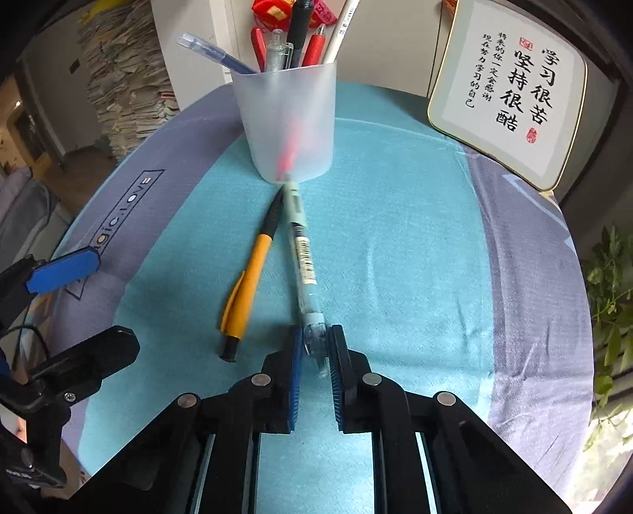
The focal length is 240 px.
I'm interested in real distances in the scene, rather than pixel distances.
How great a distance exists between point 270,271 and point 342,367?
0.267ft

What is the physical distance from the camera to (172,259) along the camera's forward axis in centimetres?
15.6

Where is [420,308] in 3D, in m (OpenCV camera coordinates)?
(0.063, 0.023, 0.134)

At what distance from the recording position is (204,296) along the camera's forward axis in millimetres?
141

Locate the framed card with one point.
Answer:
(510,91)

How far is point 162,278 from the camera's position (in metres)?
0.15

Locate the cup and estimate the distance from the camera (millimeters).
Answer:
(288, 119), 138 millimeters

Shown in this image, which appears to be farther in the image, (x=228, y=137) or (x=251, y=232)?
(x=228, y=137)

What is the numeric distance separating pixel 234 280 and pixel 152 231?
0.10 m

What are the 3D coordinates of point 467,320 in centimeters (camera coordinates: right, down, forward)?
(9.5, 3.1, 12.8)

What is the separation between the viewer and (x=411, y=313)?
13.2 centimetres

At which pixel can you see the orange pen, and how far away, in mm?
(250, 285), 139 mm

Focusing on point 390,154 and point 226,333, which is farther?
point 390,154

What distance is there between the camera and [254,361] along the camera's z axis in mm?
121

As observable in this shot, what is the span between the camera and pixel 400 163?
202 mm

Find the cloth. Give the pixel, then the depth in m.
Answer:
[396,245], 0.157 m

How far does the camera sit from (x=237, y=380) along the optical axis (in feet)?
0.38

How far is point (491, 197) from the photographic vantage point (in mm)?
183

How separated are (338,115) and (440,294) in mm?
238

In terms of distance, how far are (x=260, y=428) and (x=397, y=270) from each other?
0.392 feet

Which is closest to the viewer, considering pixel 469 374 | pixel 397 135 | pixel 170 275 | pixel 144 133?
pixel 469 374
